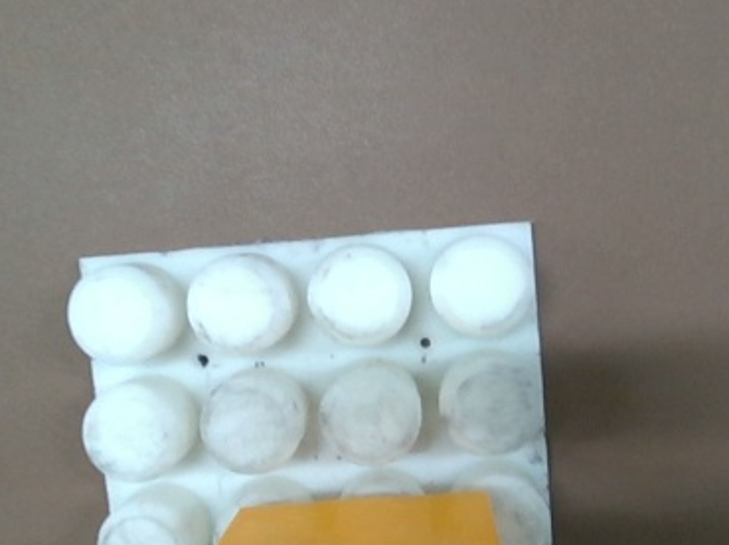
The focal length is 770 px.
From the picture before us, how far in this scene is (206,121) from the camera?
0.221m

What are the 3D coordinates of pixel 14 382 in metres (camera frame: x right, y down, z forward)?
(-0.103, 0.033, 0.228)

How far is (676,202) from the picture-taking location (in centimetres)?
21.2

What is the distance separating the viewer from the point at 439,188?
8.56 inches

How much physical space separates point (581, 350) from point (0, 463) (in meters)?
0.174

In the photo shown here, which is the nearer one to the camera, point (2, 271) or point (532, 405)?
point (532, 405)

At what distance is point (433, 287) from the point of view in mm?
201

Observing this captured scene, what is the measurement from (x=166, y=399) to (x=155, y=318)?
0.022 m

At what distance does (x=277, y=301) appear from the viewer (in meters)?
0.201

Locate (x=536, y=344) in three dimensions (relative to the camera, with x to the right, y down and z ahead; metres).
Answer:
(0.048, 0.020, 0.210)

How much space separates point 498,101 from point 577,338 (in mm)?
71

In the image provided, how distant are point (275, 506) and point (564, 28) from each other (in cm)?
14.9

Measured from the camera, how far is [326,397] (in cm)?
20.1

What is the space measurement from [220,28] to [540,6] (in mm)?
89

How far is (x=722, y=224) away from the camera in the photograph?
0.212 metres

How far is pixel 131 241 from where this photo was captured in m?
0.224

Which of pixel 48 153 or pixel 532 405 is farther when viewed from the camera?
pixel 48 153

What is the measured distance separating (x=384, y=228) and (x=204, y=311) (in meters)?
0.055

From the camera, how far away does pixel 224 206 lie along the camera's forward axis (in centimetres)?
22.2

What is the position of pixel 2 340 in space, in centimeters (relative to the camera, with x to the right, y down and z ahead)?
(-10.6, 2.0, 22.8)
